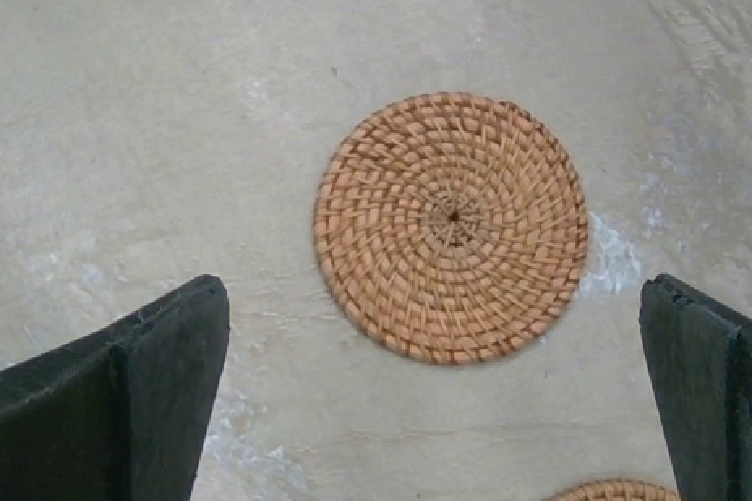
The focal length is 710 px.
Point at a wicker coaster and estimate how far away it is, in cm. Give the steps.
Position in the image: (449, 213)
Edge pixels: (315, 227), (587, 227)
Size in the image = 587 - 315 = 272 px
Real size: about 10.7 cm
Depth = focal length * real size / size in the image = 710 * 10.7 / 272 = 27.9 cm
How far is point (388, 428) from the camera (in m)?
0.27
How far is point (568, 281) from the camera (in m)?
0.28
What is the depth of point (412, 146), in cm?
27.9
